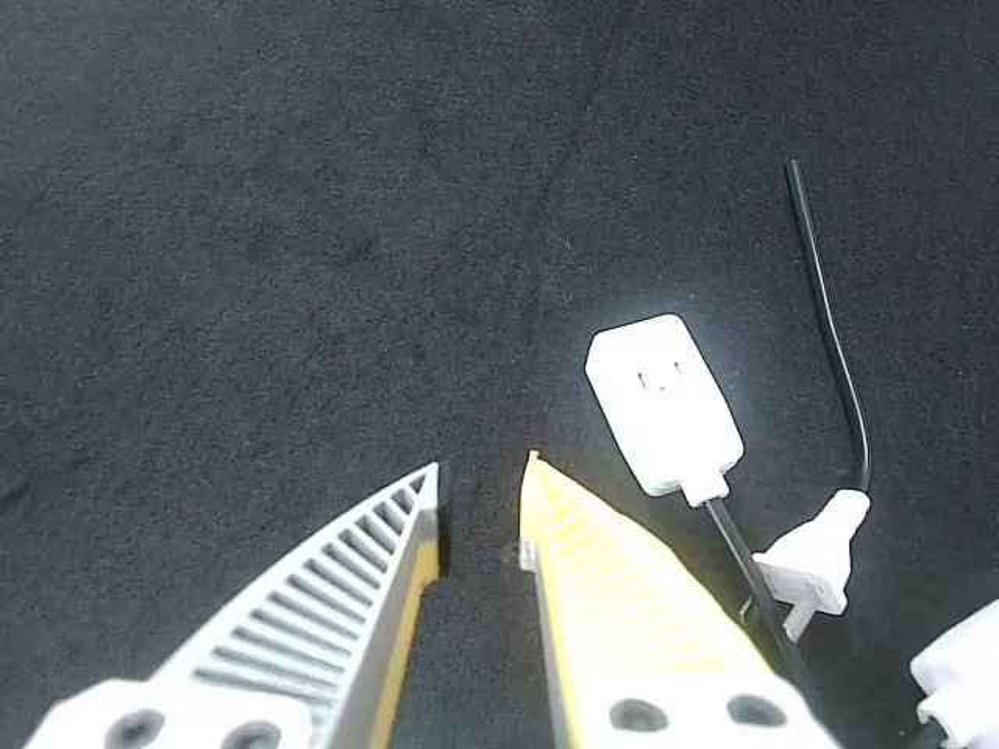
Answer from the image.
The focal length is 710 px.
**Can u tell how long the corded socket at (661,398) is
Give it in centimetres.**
5.5 centimetres

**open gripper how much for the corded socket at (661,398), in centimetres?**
3.3 centimetres

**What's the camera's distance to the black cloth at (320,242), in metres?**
0.252 metres

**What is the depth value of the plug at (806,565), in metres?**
0.185 metres

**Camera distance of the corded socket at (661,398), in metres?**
0.204 metres

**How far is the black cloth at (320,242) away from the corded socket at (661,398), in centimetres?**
13.0 centimetres

